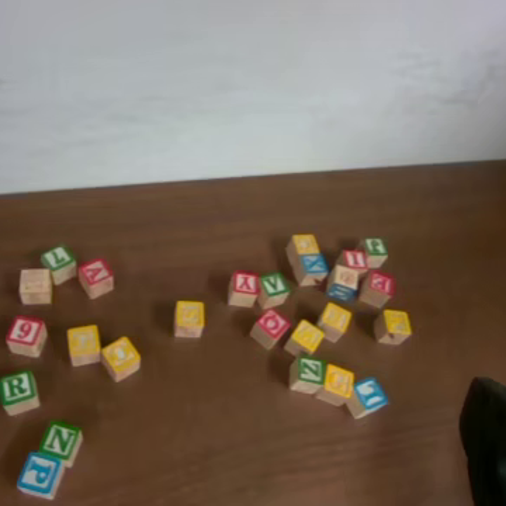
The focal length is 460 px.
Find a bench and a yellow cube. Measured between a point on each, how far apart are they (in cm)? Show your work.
Bench: at (222, 430), depth: about 47.6 cm
Yellow cube: at (85, 345), depth: about 47.6 cm
Gap across the image: about 16.9 cm
Depth gap = 47.6 - 47.6 = 0.0 cm
Distance = sqrt(gap across the image^2 + depth gap^2) = sqrt(16.9^2 + 0.0^2) = 16.9 cm
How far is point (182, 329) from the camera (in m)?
0.517
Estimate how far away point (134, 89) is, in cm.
53.5
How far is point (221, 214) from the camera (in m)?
0.657
